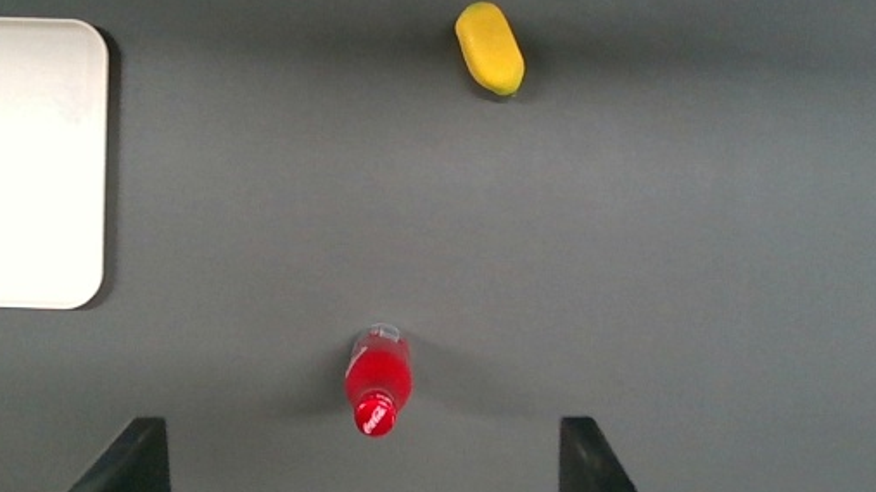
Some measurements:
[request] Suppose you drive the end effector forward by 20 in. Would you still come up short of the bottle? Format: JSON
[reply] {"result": false}
